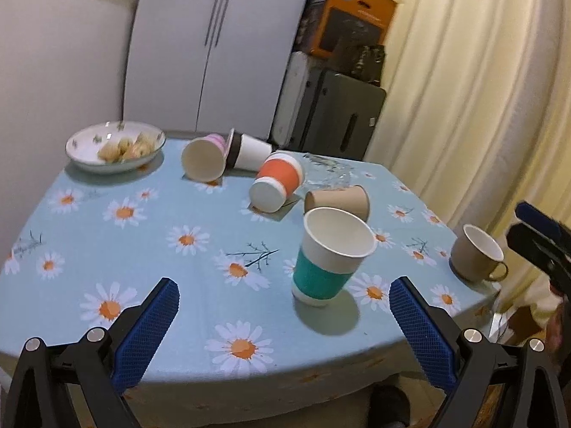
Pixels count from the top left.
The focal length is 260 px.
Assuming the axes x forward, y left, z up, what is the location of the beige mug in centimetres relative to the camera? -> (34.7, -31.4, -8.4)
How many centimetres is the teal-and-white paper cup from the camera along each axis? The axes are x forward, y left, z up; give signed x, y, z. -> (22.7, -3.8, -4.4)
